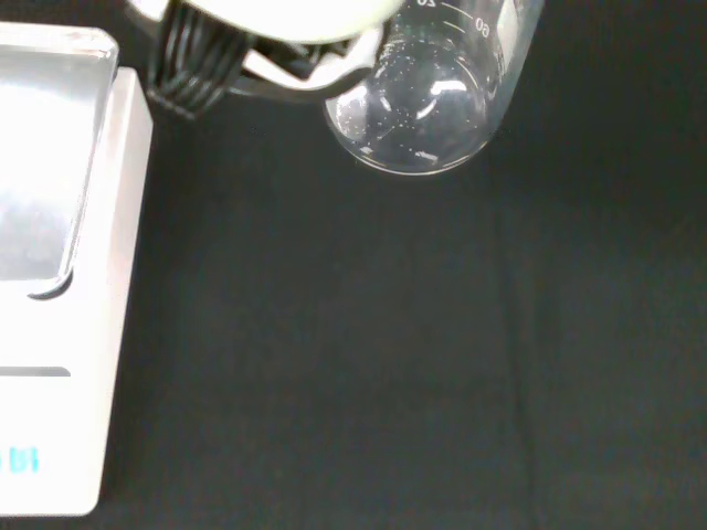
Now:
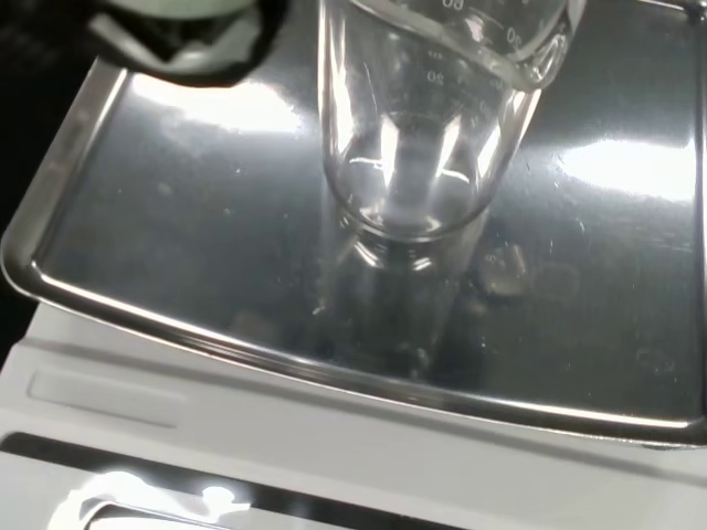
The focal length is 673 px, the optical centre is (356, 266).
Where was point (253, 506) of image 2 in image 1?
out of view
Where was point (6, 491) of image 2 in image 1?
out of view
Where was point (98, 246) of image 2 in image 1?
out of view
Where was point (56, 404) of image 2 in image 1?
out of view
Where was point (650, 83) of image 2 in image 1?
[69, 95]
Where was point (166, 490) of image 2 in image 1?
out of view
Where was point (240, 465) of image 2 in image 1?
out of view
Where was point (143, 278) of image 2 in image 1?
out of view
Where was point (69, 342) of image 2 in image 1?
out of view
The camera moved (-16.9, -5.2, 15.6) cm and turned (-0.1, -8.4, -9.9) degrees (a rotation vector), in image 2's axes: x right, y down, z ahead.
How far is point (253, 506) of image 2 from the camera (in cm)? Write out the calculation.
Match in image 1: out of view, so can't triangulate
Depth by eye ≈ 17.1 cm
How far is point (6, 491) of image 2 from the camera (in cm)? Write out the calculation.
Match in image 1: out of view, so can't triangulate
Depth by eye ≈ 17.4 cm
